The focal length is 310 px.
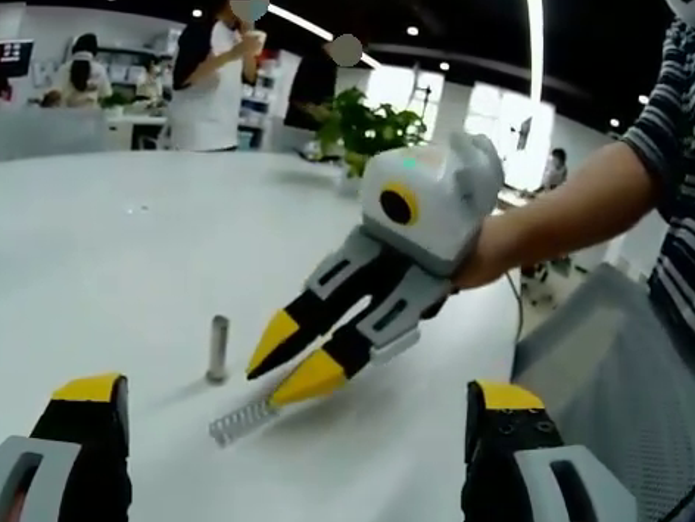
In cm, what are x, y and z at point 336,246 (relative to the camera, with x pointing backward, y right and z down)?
(-52.2, -1.8, -2.3)

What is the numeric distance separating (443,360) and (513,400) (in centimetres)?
22.9

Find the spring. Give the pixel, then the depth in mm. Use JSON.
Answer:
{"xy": [245, 420], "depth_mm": 182}

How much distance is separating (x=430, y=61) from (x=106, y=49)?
17.236ft

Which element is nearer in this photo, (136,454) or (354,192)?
(136,454)

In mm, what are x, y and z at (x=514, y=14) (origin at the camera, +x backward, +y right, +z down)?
(-2427, 2144, -2797)

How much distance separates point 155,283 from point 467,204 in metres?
0.304

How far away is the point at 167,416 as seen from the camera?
0.541 ft

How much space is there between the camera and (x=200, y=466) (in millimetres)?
143

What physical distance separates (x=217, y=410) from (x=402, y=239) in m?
0.171

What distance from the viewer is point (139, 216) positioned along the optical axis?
42.4 centimetres

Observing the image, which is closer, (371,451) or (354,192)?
(371,451)

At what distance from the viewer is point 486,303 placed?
466 mm

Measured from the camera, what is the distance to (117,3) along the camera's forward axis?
2.465 metres

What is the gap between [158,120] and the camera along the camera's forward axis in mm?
2316

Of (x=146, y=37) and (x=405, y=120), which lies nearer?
(x=405, y=120)

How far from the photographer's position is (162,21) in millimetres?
3172

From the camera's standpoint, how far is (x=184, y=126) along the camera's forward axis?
1.063 metres

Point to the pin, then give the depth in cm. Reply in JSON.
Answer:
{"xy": [220, 348], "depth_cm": 19.5}
